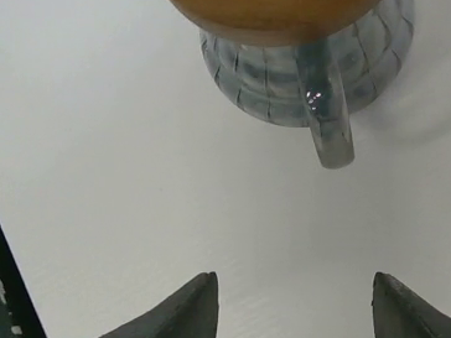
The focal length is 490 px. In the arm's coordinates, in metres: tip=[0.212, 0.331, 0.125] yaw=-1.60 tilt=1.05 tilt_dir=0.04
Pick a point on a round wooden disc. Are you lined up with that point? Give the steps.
Round wooden disc: at (238, 6)
Spot straight below the gripper: (323, 293)
Offset right in the image ~ -0.016 m
Offset up in the image ~ 0.090 m
Image right, in the arm's axes = (cos(yaw), sin(yaw)) = (cos(-1.60), sin(-1.60)) = (-0.029, -1.000)
Image up, in the arm's axes = (-sin(yaw), cos(yaw)) = (1.000, -0.029)
Move = offset right * image right + offset up * image up = -0.016 * (-0.029, -1.000) + 0.090 * (1.000, -0.029) = (0.090, 0.013) m
Target = tip + move = (0.212, 0.331) + (0.090, 0.013) = (0.302, 0.344) m
Length of the move = sqrt(0.090**2 + 0.013**2) = 0.091 m
Lined up (within 0.02 m)? 0.091 >= 0.02, so no
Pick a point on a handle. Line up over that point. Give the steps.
Handle: at (319, 74)
Spot straight below the gripper: (323, 293)
Offset right in the image ~ 0.008 m
Offset up in the image ~ 0.076 m
Image right, in the arm's axes = (cos(yaw), sin(yaw)) = (cos(-1.60), sin(-1.60)) = (-0.029, -1.000)
Image up, in the arm's axes = (-sin(yaw), cos(yaw)) = (1.000, -0.029)
Move = offset right * image right + offset up * image up = 0.008 * (-0.029, -1.000) + 0.076 * (1.000, -0.029) = (0.076, -0.010) m
Target = tip + move = (0.212, 0.331) + (0.076, -0.010) = (0.288, 0.321) m
Length of the move = sqrt(0.076**2 + (-0.010)**2) = 0.077 m
Lined up before the move (within 0.02 m)? 0.077 >= 0.02, so no
